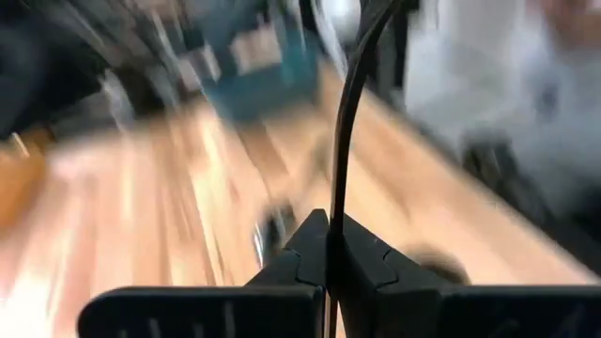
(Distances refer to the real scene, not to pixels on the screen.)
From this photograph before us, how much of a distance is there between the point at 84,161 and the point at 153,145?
12.0cm

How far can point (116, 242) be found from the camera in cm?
38.2

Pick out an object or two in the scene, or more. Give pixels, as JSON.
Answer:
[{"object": "slim black utensil", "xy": [343, 121]}]

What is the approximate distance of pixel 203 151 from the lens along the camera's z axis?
19.37 inches

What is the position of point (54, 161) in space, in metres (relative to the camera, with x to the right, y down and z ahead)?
(-0.441, -0.019, 0.537)

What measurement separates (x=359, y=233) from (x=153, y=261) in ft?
1.115

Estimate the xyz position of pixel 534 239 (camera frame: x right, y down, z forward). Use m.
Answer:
(0.231, 0.068, 0.300)

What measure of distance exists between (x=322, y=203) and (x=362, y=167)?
79 mm

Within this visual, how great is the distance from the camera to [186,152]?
0.497 metres

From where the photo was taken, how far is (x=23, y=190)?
1.516 feet

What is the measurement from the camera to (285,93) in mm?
487

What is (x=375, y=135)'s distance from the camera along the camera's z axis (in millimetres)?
454

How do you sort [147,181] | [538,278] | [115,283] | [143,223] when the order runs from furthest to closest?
[147,181] > [143,223] > [115,283] > [538,278]

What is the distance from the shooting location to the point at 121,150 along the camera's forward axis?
0.530 m

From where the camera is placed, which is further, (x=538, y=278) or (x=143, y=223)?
(x=143, y=223)

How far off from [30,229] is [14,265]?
5.9 centimetres

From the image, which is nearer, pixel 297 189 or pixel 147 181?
pixel 297 189

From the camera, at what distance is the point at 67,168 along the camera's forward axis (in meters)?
0.514
